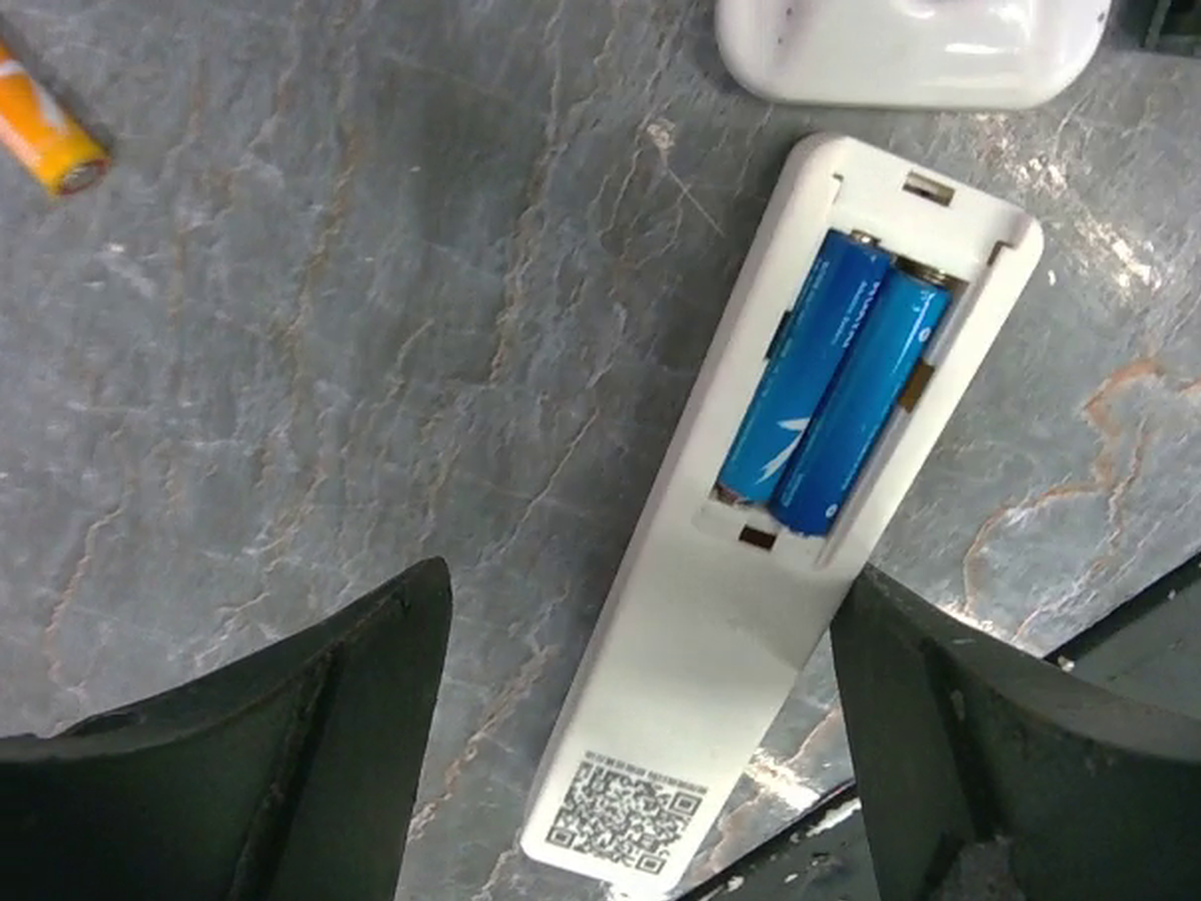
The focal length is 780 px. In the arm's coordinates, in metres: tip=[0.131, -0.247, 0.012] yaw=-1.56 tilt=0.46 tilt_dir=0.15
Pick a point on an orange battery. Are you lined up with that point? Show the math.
Orange battery: pixel (50, 143)
Spot straight below the gripper: (635, 579)
Error right in the picture: about -0.086 m
Error up in the picture: about 0.078 m
Picture right, in the arm's axes = (cos(yaw), sin(yaw)) = (cos(-1.56), sin(-1.56)) = (0.011, -1.000)
Picture up, in the arm's axes = (-sin(yaw), cos(yaw)) = (1.000, 0.011)
Move = error right * picture right + error up * picture up = -0.086 * (0.011, -1.000) + 0.078 * (1.000, 0.011) = (0.077, 0.087) m
Target = tip + move = (0.131, -0.247) + (0.077, 0.087) = (0.208, -0.160) m
Length of the move = sqrt(0.077^2 + 0.087^2) = 0.116 m
Lined up (within 0.02 m)? 0.116 >= 0.02, so no
